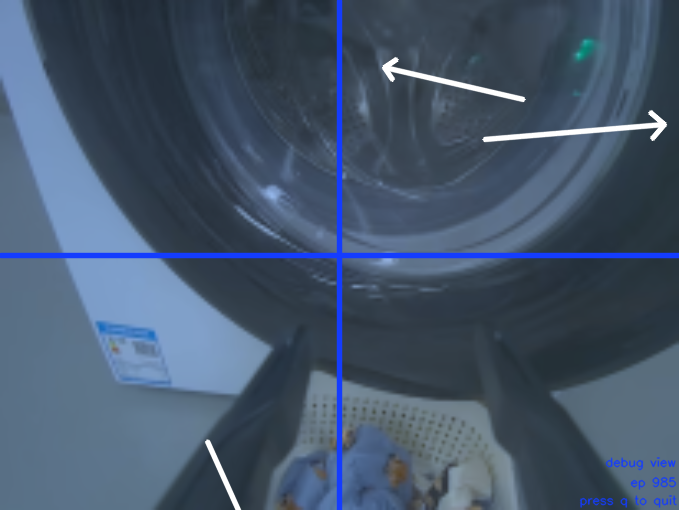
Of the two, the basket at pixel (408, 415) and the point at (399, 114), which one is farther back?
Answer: basket at pixel (408, 415)
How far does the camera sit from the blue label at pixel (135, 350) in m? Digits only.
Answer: 0.502
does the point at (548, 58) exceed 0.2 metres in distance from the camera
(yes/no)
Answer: yes
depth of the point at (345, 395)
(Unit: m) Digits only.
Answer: 0.472
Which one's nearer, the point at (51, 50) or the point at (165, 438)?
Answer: point at (51, 50)
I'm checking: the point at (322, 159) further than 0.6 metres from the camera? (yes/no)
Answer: no
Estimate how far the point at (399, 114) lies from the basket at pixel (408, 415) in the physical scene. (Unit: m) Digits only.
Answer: 0.335
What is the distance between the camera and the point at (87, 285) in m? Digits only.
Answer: 0.444
